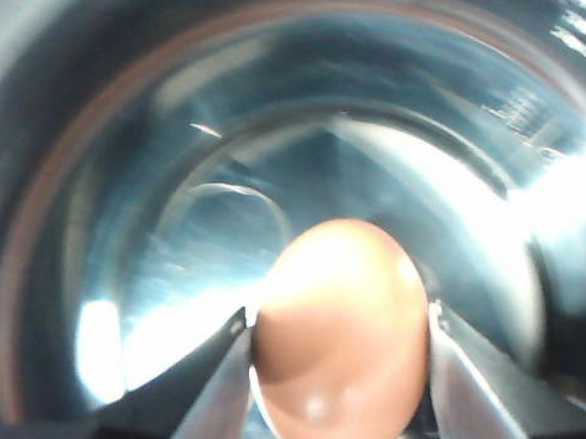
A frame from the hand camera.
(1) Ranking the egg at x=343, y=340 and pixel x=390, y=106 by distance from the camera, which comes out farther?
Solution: pixel x=390, y=106
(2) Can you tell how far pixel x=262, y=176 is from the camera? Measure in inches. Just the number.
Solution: 6.9
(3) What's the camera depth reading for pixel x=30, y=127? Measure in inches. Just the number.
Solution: 6.2
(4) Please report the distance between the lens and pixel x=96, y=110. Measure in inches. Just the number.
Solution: 6.5
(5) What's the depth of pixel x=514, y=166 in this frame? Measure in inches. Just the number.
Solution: 6.1
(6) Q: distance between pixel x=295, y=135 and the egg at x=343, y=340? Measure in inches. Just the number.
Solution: 3.0
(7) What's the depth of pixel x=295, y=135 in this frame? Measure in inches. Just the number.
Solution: 6.8
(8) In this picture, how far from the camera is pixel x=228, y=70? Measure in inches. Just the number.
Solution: 6.5
